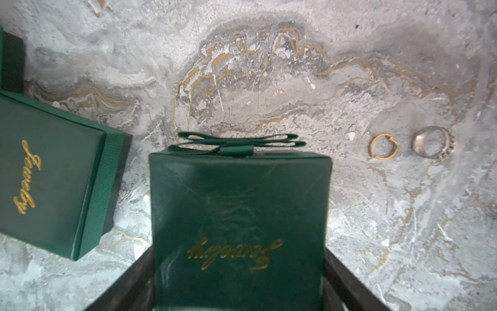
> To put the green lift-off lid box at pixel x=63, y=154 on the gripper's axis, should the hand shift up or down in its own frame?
up
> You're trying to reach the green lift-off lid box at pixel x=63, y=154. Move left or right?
left
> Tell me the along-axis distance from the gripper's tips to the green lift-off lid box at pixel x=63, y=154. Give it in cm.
3.4
